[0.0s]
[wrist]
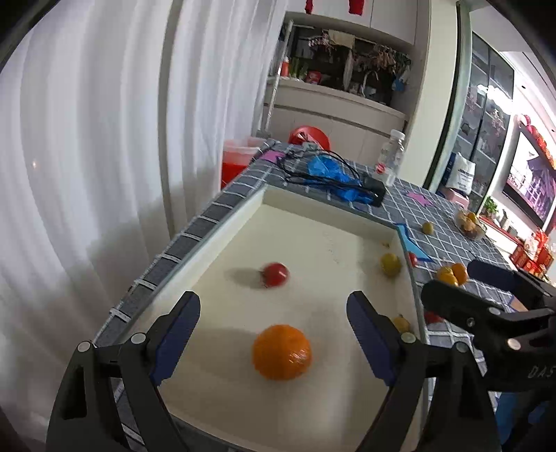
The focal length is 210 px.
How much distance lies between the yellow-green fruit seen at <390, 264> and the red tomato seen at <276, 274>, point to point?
About 13.9 centimeters

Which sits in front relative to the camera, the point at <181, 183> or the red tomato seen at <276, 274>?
The red tomato seen at <276, 274>

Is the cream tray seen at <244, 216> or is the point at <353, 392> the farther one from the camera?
The cream tray seen at <244, 216>

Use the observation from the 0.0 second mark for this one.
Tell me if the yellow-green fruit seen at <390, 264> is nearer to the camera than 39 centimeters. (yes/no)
Yes

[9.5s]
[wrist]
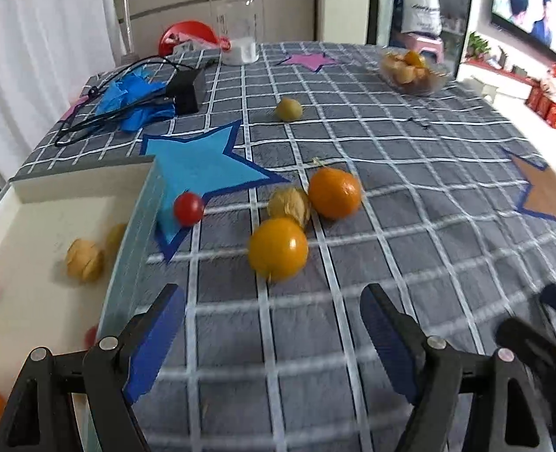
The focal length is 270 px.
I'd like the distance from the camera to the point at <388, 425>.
About 10.3 centimeters

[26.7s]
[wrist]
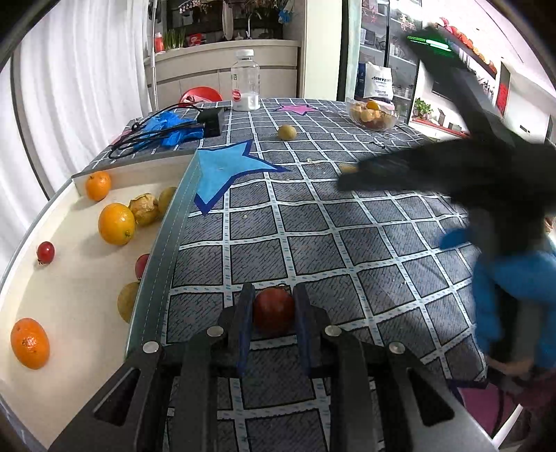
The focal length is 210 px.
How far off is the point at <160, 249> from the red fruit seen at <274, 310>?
About 7.4 centimeters

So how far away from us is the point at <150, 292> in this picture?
About 9.7 centimeters

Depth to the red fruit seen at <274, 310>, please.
About 10.0 centimeters

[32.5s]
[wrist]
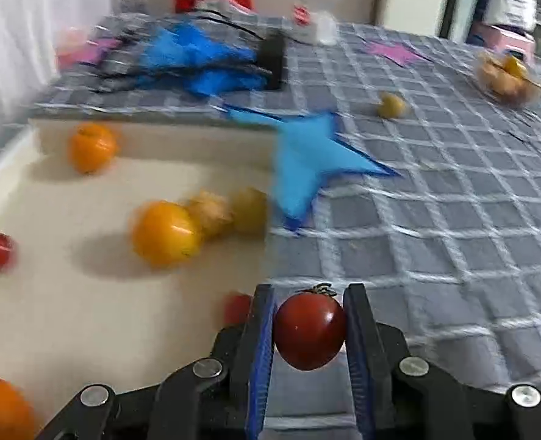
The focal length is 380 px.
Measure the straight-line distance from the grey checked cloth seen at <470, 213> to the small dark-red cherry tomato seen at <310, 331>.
About 20.1 centimeters

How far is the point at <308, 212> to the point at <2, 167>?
About 22.3 centimeters

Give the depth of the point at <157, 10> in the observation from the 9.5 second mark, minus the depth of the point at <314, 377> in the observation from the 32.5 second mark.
84.6 centimeters

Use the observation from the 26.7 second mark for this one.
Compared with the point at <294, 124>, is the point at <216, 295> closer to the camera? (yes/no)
Yes

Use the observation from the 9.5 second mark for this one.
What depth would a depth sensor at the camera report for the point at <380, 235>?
About 18.0 centimeters

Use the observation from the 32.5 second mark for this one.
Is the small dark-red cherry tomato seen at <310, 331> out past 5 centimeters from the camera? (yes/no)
Yes

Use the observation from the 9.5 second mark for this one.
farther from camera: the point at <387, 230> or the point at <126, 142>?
The point at <126, 142>

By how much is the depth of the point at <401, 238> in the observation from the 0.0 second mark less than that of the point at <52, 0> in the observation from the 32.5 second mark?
60.7 centimeters

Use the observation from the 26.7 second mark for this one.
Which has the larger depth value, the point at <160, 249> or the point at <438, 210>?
The point at <438, 210>

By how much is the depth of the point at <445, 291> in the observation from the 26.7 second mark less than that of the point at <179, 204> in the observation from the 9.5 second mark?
6.0 centimeters

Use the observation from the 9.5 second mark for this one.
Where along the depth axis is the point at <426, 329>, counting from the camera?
About 13.5 centimeters

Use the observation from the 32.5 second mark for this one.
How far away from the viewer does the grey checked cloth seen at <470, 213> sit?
About 24.5 centimeters

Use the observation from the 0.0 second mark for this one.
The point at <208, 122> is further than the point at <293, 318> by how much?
About 56.6 centimeters

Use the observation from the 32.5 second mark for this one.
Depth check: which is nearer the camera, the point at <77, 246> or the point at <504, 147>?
The point at <77, 246>

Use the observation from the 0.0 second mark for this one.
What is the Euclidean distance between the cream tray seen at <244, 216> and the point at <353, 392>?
About 22.0 centimeters

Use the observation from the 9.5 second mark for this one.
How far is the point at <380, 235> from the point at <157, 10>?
About 160.2 centimeters

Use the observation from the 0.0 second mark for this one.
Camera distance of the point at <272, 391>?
About 11.8 centimeters

